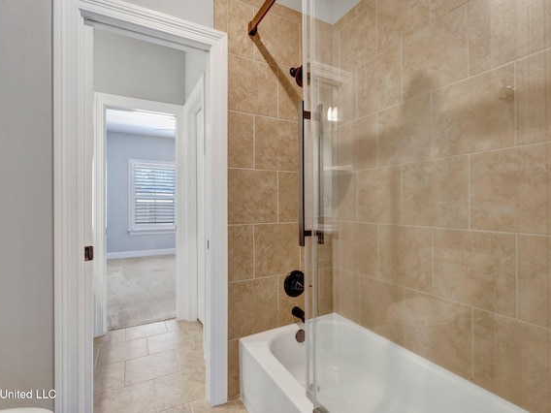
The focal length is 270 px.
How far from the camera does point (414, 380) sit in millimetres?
1310

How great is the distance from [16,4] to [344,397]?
2.37 meters

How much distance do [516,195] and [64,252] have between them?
1925mm

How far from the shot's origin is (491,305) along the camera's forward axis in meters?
1.08

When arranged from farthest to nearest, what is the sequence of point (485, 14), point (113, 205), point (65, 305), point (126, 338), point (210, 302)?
point (113, 205), point (126, 338), point (210, 302), point (65, 305), point (485, 14)

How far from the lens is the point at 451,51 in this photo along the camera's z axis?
1.18 meters

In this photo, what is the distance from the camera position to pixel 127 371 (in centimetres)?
189

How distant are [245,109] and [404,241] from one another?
1.20m

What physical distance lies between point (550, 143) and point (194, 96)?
7.86 feet

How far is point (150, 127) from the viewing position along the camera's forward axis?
5.48 meters

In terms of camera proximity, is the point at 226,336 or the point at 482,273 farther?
the point at 226,336

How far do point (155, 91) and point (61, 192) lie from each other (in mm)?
1775

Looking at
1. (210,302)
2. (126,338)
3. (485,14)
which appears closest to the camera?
(485,14)

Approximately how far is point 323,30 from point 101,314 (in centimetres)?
283

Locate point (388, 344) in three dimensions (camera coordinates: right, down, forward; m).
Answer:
(0.63, 0.77, 1.48)

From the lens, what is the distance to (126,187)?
610 centimetres

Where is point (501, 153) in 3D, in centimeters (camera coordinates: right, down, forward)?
(89, -21, 103)

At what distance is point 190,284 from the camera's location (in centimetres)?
269

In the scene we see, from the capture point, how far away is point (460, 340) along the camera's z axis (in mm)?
1182

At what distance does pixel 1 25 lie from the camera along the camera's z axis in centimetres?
118

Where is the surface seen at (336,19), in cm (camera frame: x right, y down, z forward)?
(34, -104, 148)

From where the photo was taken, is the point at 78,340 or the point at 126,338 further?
the point at 126,338
